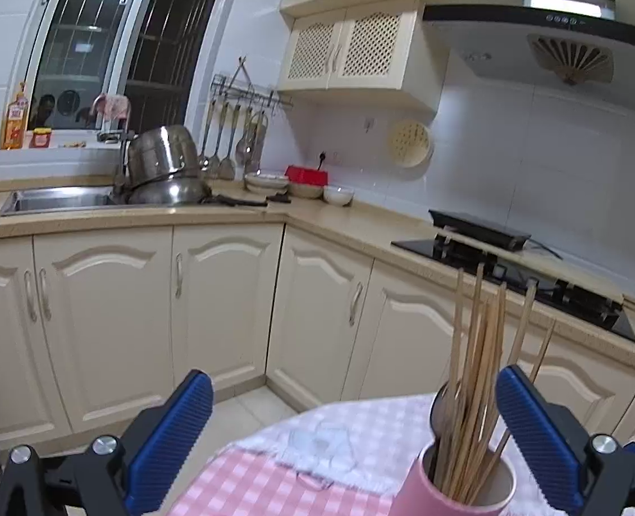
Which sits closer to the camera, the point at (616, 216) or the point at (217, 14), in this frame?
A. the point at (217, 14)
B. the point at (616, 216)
B.
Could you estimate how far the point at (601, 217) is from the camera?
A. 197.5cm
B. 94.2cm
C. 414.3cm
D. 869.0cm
B.
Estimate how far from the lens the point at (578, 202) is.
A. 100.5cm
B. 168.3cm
A.
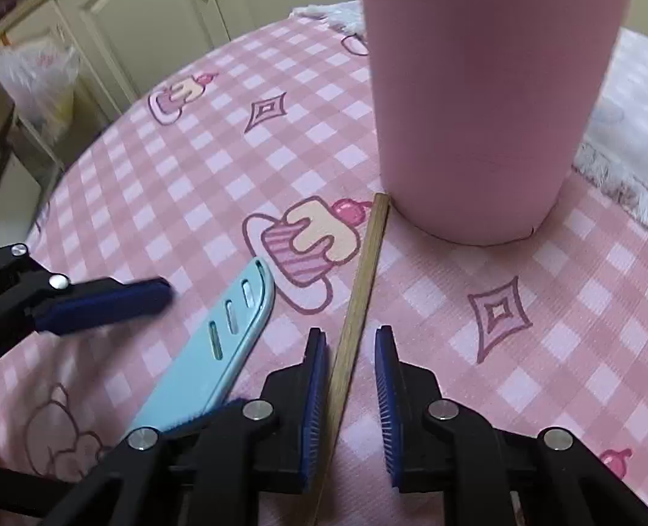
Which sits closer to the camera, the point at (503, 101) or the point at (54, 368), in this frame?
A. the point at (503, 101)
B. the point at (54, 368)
A.
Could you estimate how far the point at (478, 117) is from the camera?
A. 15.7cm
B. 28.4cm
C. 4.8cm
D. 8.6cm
D.
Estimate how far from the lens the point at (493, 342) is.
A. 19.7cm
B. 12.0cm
B.
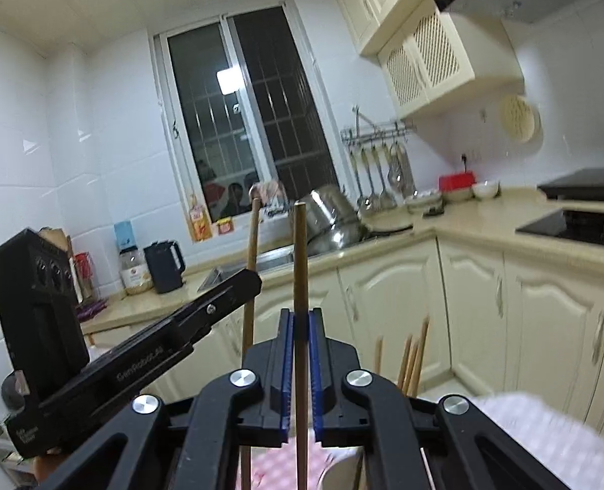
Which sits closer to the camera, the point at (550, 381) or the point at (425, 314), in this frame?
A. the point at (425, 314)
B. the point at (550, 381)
B.
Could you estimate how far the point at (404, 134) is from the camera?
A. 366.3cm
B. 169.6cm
B.
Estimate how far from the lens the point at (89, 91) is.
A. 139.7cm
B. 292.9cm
A.
